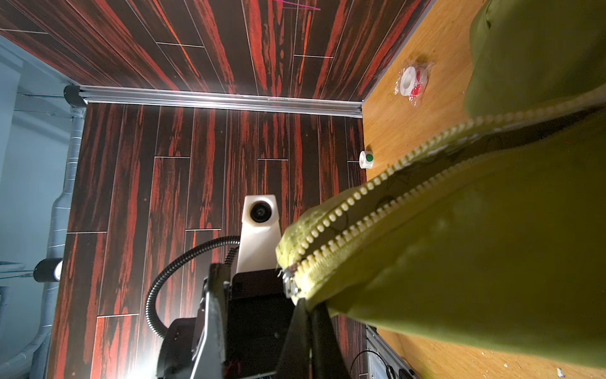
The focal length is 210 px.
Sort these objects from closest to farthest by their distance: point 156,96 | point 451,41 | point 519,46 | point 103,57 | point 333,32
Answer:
1. point 519,46
2. point 451,41
3. point 333,32
4. point 103,57
5. point 156,96

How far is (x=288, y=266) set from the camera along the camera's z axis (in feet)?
0.322

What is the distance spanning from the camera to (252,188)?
744 millimetres

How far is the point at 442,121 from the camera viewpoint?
0.396m

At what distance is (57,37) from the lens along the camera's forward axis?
0.499 m

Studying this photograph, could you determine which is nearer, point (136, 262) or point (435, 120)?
point (435, 120)

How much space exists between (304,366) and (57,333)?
961 millimetres

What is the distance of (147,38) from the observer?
0.504 metres

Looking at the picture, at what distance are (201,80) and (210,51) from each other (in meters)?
0.145

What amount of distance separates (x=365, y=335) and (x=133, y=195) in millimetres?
887

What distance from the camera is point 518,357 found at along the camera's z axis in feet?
0.886

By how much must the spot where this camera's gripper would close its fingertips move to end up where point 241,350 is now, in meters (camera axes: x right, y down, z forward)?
(-0.043, 0.050, 0.044)

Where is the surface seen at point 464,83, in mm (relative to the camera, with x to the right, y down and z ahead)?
(256, -161, 350)

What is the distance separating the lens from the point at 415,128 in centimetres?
47.2

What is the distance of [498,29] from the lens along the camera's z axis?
231 millimetres

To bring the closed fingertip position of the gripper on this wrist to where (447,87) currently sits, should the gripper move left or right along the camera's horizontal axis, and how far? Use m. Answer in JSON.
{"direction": "right", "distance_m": 0.252}

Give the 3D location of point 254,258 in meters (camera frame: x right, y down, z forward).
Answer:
(-0.047, 0.057, 0.181)

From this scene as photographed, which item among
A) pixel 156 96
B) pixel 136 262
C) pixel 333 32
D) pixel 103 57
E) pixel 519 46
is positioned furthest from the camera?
pixel 156 96

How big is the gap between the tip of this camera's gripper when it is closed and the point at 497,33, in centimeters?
32.5

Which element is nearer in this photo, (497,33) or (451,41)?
(497,33)

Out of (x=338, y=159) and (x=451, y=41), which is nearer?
(x=451, y=41)

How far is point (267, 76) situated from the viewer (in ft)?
2.147

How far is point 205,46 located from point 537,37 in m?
0.616

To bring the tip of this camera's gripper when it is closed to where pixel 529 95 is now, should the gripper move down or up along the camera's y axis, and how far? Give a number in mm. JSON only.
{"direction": "up", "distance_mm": 137}

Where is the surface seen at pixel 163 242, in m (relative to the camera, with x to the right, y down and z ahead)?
(-0.465, 0.163, 0.676)

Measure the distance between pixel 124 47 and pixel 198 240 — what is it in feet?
1.733

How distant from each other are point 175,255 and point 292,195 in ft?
1.364
